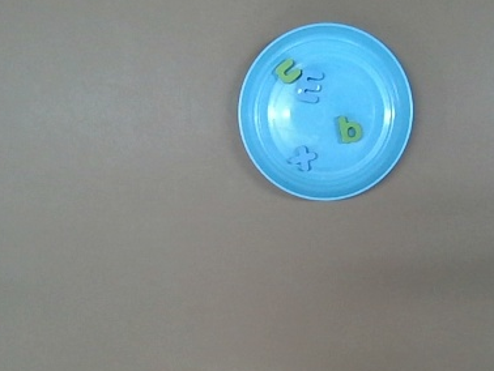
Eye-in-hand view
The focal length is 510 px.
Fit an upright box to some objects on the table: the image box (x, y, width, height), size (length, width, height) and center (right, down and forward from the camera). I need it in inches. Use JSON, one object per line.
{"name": "blue plate", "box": [239, 24, 174, 176], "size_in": [7.7, 7.6, 0.8], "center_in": [3.6, -3.3, 23.5]}

